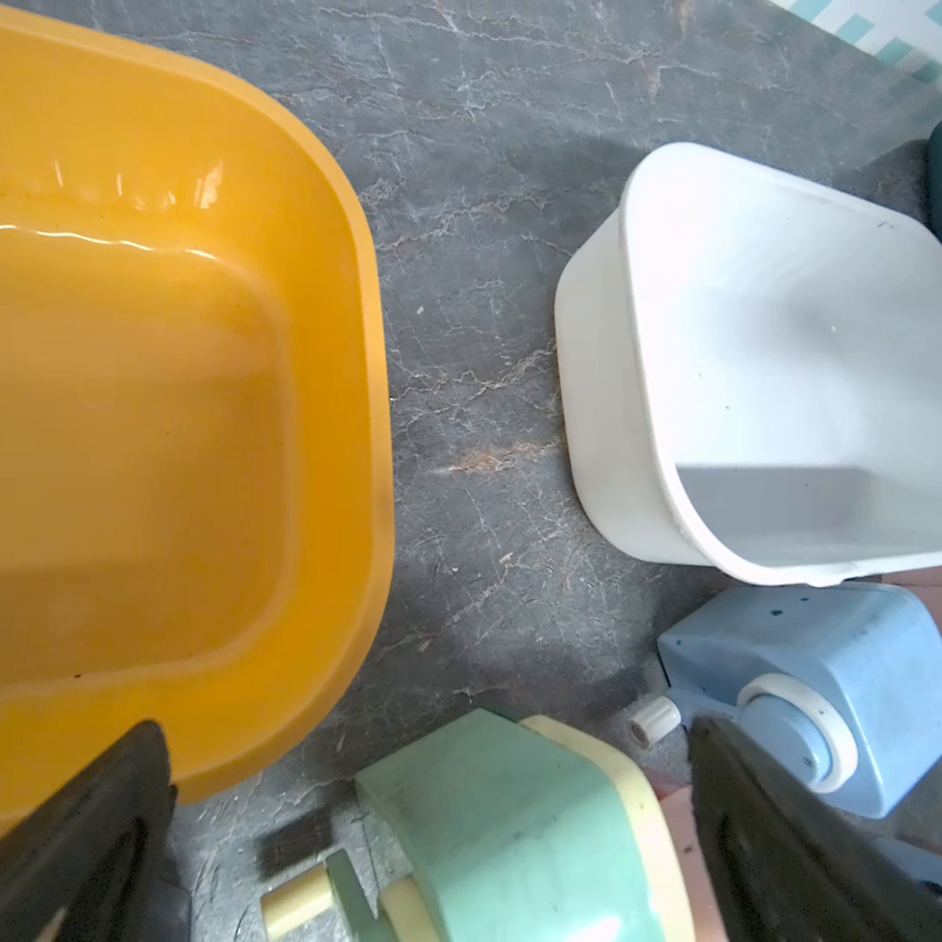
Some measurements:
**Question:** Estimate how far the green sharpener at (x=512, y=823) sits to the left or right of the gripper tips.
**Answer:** Right by 2.1 centimeters

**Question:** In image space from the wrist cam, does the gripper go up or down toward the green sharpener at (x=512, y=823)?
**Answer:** Down

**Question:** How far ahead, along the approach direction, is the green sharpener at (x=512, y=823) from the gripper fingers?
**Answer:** About 1.0 centimeters

